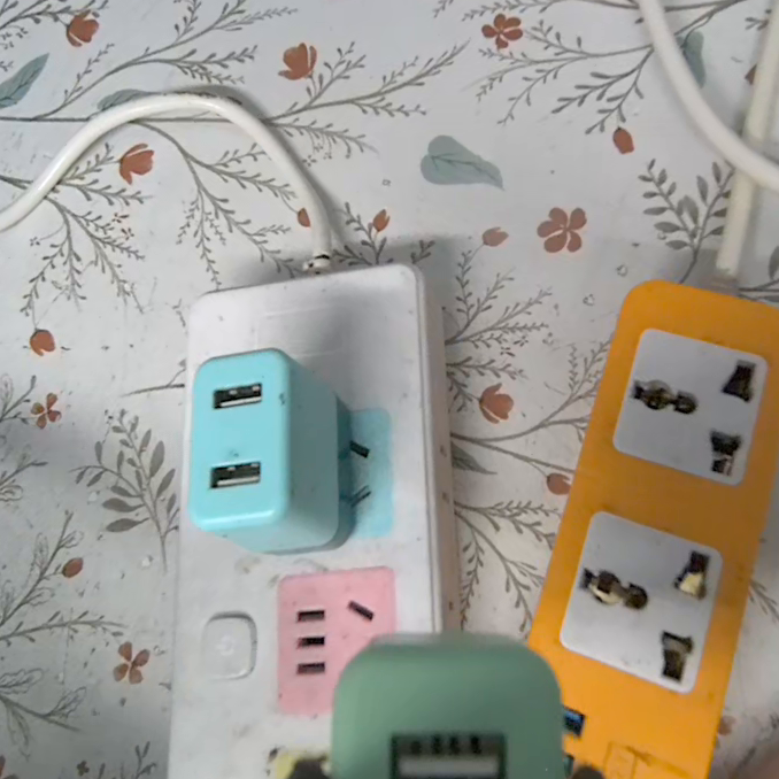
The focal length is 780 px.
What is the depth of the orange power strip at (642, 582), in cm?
19.2
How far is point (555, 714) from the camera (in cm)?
8.4
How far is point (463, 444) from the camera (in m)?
0.250
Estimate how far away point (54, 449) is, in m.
0.279
